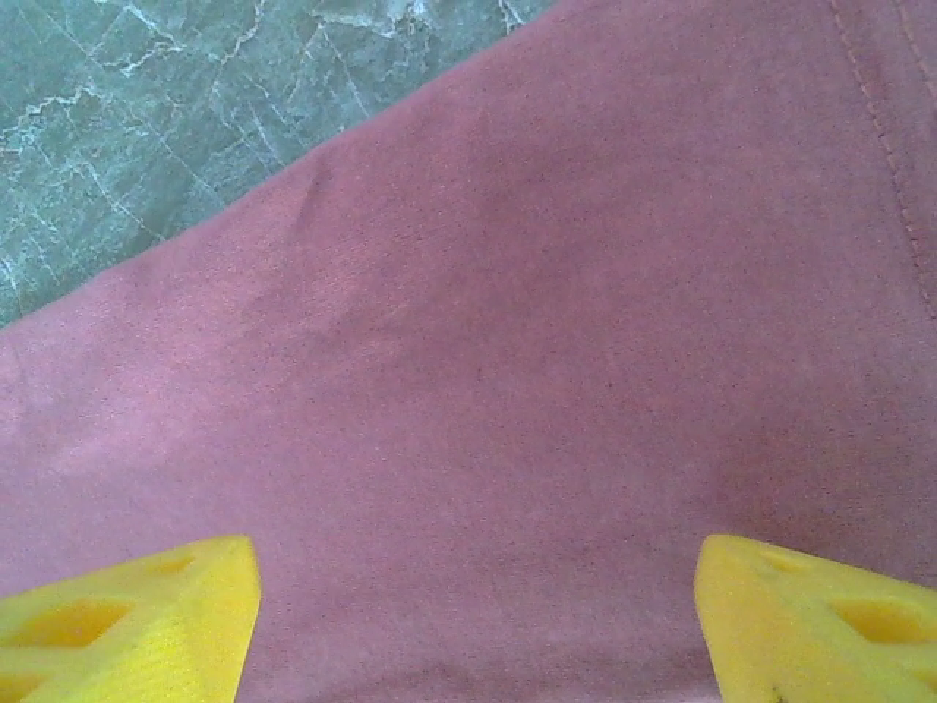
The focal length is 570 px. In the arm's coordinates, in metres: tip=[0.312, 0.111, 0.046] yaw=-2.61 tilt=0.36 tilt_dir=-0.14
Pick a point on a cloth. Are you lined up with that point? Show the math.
Cloth: pixel (587, 314)
Spot straight below the gripper: (516, 480)
Gap right in the image ≈ 0.013 m
Gap up in the image ≈ 0.036 m
Image right, in the arm's axes = (cos(yaw), sin(yaw)) = (cos(-2.61), sin(-2.61)) = (-0.862, -0.507)
Image up, in the arm's axes = (-sin(yaw), cos(yaw)) = (0.507, -0.862)
Move = gap right × image right + gap up × image up = 0.013 × (-0.862, -0.507) + 0.036 × (0.507, -0.862) = (0.007, -0.038) m
New position = tip + move = (0.312, 0.111) + (0.007, -0.038) = (0.319, 0.073) m
Distance to move = √(0.007² + (-0.038)²) = 0.039 m
Lined up (within 0.02 m)? 0.039 ≥ 0.02, so no
